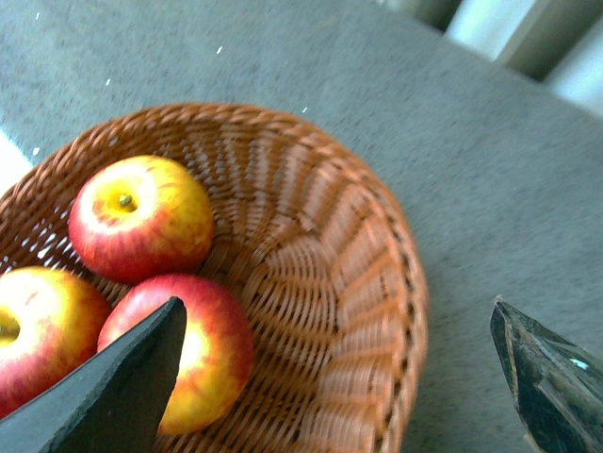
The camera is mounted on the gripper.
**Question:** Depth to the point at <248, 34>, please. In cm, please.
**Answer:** 44.8cm or so.

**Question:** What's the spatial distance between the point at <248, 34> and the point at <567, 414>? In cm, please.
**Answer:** Just about 47.8cm.

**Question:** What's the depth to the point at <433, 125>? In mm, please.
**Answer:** Approximately 394mm.

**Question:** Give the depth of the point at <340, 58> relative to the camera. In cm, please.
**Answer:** The point at <340, 58> sits about 43.0cm away.

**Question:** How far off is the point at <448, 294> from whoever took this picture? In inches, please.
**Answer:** Roughly 11.5in from the viewpoint.

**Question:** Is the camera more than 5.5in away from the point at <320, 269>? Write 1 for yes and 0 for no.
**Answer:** 1

